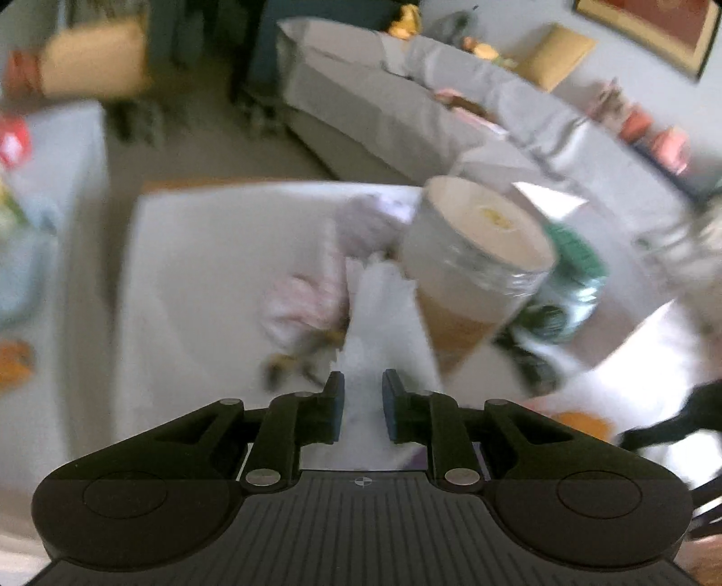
Q1. How far does the camera sit from the point at (203, 73)? Tell me briefly.
A1. Around 181.8 centimeters.

Q2. Compare the depth of the point at (330, 81) and the point at (475, 198). Which is farther? Answer in a sentence.
A2. The point at (330, 81) is more distant.

Q3. How far is the point at (203, 73) away from the point at (374, 73)? Tell me briefly.
A3. Estimated: 139.2 centimeters.

Q4. Give the depth of the point at (543, 46) relative to the camera. Answer in a sentence.
A4. Its depth is about 103.2 centimeters.

